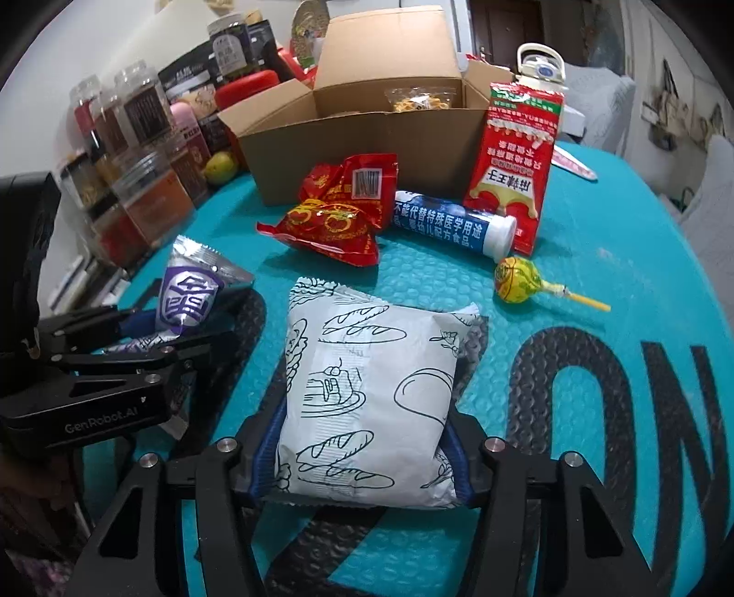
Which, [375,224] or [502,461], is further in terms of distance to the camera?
[375,224]

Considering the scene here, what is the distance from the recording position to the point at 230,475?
0.064m

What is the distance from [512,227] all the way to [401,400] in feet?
0.436

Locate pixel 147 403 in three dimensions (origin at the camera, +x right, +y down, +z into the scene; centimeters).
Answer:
(-7.9, 3.3, 7.8)

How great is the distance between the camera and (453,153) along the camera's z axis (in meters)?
0.193

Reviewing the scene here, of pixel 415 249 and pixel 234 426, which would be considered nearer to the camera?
pixel 234 426

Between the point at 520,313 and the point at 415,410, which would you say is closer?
the point at 415,410

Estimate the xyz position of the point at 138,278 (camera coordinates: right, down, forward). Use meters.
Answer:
(-0.260, -0.040, 0.254)

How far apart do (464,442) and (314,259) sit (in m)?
0.162

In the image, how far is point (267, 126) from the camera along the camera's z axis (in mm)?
253

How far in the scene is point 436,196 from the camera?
0.765ft

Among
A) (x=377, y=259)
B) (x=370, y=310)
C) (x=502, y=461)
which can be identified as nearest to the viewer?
(x=502, y=461)

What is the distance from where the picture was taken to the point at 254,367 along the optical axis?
0.151m

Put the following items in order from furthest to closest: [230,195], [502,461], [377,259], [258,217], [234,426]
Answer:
1. [230,195]
2. [258,217]
3. [377,259]
4. [234,426]
5. [502,461]

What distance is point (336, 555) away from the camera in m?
0.084

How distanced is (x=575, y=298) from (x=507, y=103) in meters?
0.145

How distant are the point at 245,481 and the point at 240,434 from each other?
0.021 meters

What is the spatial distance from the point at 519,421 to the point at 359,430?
80mm

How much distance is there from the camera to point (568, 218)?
0.192m

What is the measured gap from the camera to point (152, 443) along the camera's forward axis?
0.406 feet

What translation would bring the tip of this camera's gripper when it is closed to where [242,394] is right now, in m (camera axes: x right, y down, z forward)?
(-0.066, 0.008, 0.012)

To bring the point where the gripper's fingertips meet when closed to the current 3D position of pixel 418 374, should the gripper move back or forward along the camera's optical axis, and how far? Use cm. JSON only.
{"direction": "back", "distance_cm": 4.2}

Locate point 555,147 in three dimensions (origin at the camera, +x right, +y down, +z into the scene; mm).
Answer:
(268, -228, 270)

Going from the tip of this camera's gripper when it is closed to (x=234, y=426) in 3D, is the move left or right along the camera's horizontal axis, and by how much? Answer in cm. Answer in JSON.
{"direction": "left", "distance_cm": 6.7}

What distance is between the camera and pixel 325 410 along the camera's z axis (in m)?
0.085

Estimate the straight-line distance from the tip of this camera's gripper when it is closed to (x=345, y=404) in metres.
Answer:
0.046

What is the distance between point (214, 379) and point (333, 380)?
10.1 centimetres
